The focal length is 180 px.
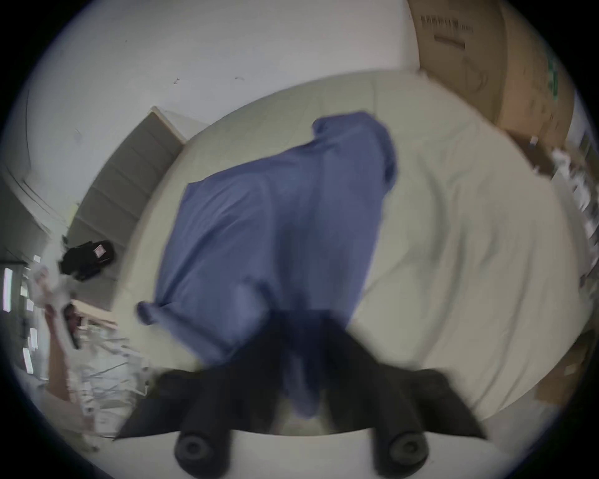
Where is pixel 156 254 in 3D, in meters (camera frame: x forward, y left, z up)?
(0.433, 0.445, -0.044)

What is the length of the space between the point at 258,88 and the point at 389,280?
3.472 feet

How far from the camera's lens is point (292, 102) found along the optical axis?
21.42 inches

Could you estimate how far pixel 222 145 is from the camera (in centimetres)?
56.5

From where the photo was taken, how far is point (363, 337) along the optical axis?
0.619ft

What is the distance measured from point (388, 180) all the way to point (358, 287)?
18.5cm

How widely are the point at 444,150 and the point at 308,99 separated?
0.501 m

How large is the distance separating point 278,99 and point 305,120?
0.341 m

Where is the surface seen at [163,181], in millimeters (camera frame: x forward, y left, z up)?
(706, 697, 297)

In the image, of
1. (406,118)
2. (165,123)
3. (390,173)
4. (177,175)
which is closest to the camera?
(390,173)

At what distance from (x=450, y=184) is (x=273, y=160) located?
1.182 ft

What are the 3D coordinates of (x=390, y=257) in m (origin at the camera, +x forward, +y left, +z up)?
(0.219, -0.122, -0.024)

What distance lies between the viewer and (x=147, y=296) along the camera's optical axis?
0.374m

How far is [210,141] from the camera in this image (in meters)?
0.660

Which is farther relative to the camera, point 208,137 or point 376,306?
point 208,137

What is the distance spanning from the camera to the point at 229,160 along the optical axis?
0.480 m

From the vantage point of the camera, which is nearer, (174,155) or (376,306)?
(376,306)

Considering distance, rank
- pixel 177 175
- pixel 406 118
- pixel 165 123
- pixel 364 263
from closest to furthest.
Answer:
1. pixel 364 263
2. pixel 406 118
3. pixel 177 175
4. pixel 165 123

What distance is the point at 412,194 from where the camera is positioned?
24.3 centimetres

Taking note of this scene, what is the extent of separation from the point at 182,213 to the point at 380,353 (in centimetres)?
54.6

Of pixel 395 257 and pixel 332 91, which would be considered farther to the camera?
pixel 332 91

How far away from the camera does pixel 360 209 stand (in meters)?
0.252

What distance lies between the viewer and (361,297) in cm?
21.1
